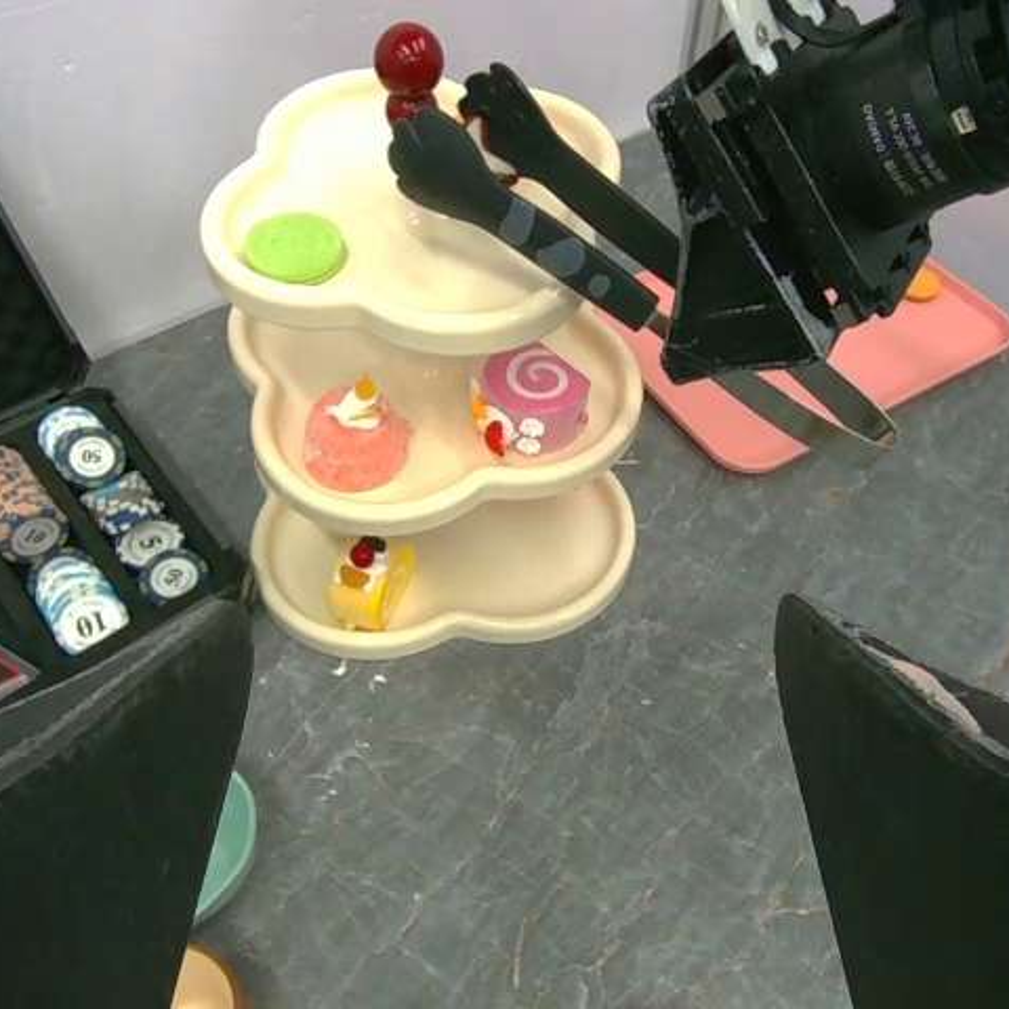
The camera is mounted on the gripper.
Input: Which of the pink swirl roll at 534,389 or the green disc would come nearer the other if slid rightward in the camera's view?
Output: the green disc
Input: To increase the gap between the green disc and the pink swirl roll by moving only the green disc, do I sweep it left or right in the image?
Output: left
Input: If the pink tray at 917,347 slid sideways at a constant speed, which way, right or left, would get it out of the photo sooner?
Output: right
